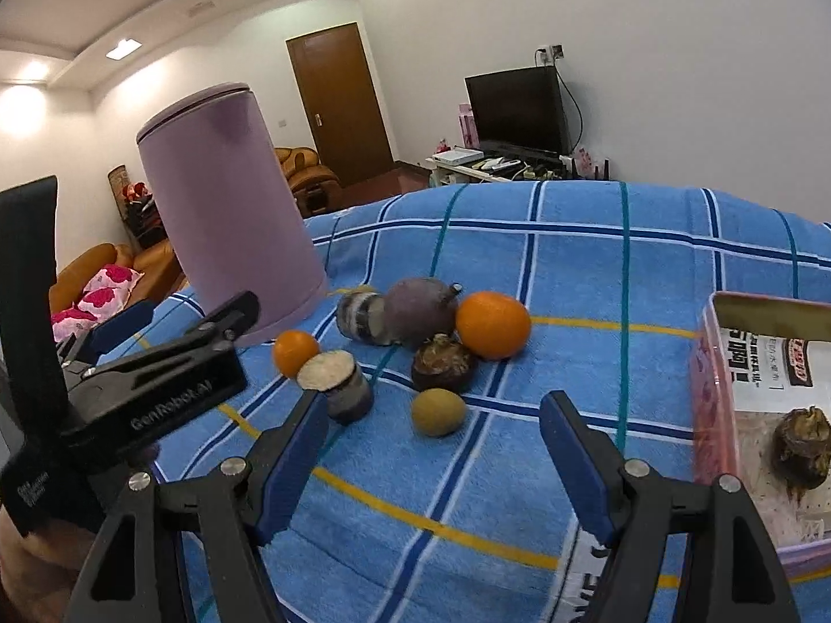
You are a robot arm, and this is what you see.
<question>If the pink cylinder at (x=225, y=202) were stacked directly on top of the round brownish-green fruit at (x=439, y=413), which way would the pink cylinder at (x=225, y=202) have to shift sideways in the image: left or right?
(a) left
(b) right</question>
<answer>b</answer>
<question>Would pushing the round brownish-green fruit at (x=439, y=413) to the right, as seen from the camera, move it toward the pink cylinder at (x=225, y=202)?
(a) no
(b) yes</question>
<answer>a</answer>
